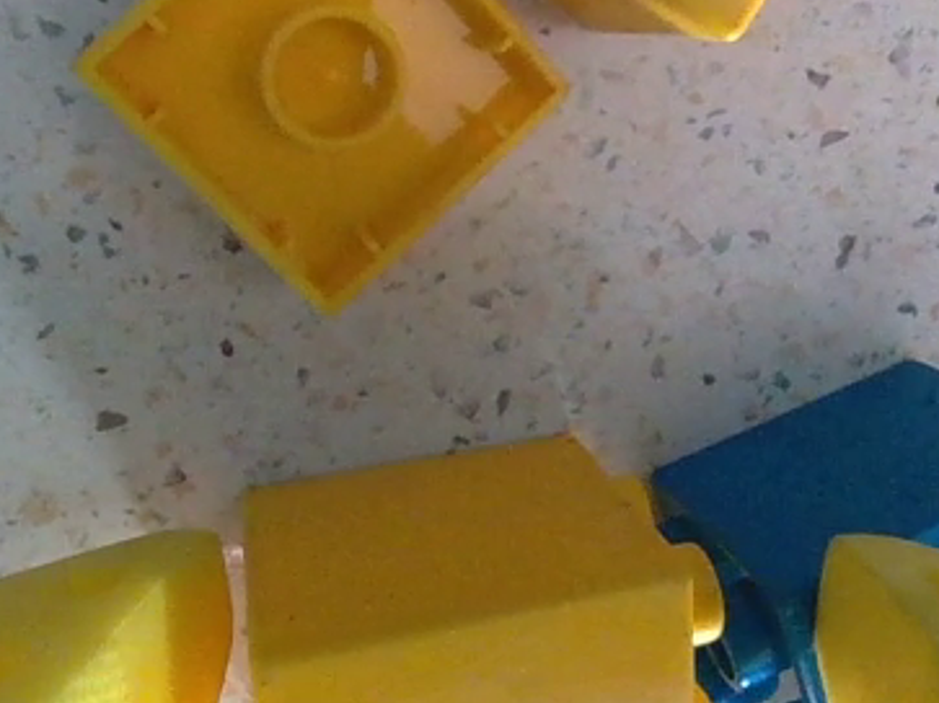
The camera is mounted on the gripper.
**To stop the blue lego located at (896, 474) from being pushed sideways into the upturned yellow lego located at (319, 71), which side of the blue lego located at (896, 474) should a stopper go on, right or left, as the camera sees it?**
left

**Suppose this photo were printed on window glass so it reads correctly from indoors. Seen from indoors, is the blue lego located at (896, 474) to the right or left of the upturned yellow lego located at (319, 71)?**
right

